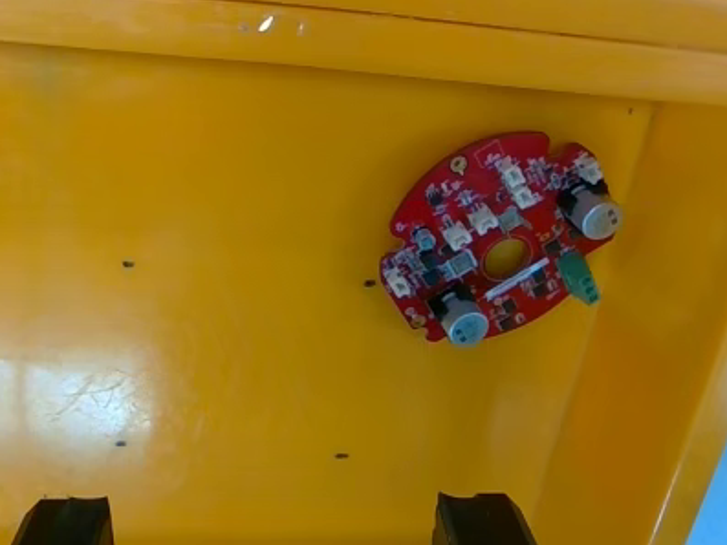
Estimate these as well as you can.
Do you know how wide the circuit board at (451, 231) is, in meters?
0.086 m
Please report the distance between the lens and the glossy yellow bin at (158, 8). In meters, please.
0.180 m
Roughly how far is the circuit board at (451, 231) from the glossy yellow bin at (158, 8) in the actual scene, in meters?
0.140 m
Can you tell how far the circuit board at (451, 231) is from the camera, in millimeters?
265 mm
